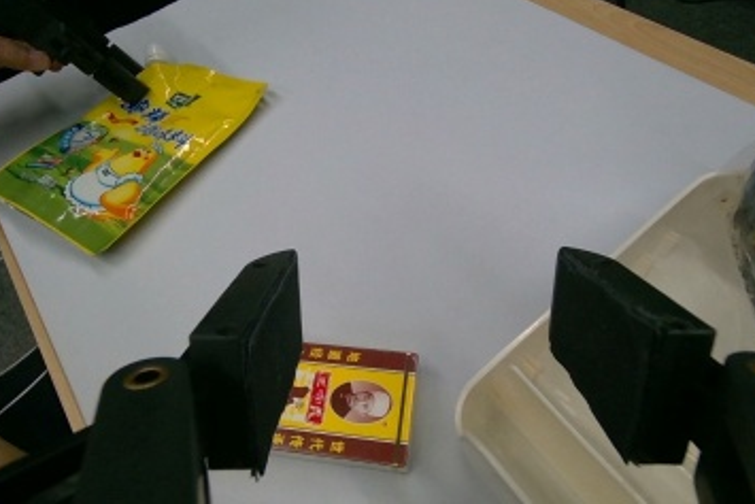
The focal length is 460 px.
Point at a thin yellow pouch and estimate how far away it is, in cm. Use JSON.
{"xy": [88, 179], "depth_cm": 35.6}
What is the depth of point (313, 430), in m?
0.24
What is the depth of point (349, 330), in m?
0.29
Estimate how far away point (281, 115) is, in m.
0.41
